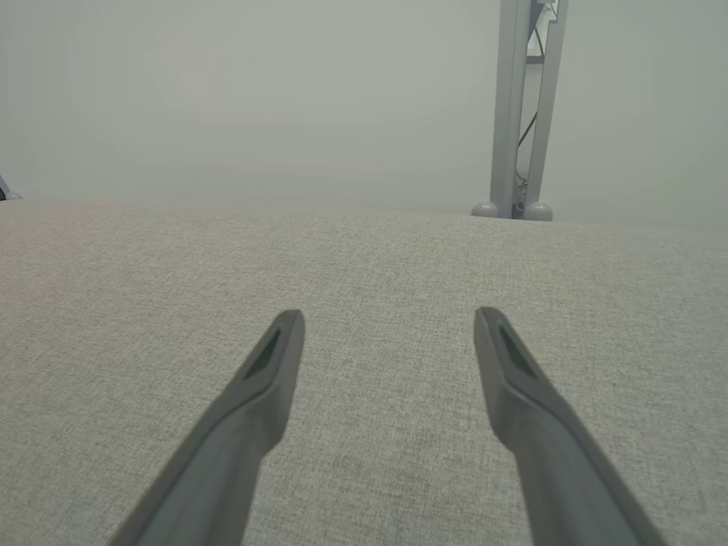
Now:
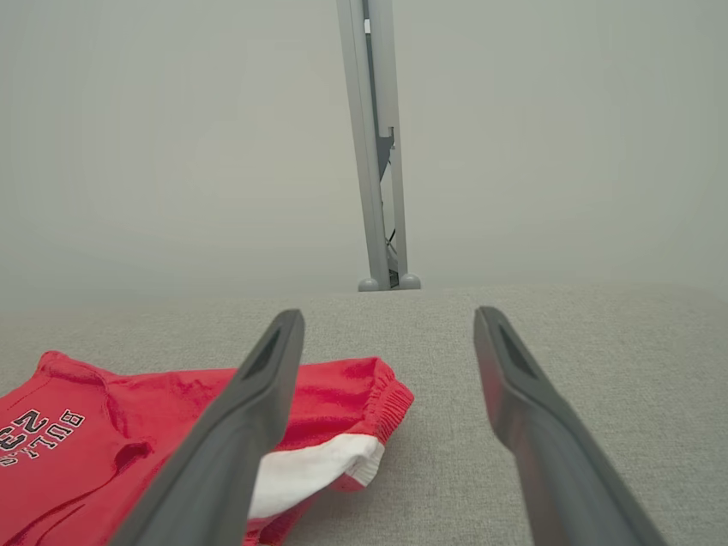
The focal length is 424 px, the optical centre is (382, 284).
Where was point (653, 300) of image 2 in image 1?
out of view
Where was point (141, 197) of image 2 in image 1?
[229, 78]
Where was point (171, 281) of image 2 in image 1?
[258, 183]
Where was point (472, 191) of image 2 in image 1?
[655, 95]
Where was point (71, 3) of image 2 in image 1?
out of view
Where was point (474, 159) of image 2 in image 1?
[670, 47]
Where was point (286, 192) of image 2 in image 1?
[400, 81]
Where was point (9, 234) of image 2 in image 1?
[95, 115]
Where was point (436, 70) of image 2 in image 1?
out of view
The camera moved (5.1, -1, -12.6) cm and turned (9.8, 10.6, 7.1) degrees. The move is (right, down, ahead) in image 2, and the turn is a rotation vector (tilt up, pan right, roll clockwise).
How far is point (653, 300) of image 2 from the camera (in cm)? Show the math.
Same point in image 1: out of view, so can't triangulate
Depth by eye ≈ 42.5 cm
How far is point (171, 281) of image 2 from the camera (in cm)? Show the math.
Same point in image 1: (258, 183)
Lens distortion: small
With the camera's turn undone = (258, 183) rotated by (-9.8, -10.6, -7.1) degrees = (163, 274)
Parallax in x = 163 − 171 = -8 px, too small to triangulate
Depth by eye ≈ 79.3 cm
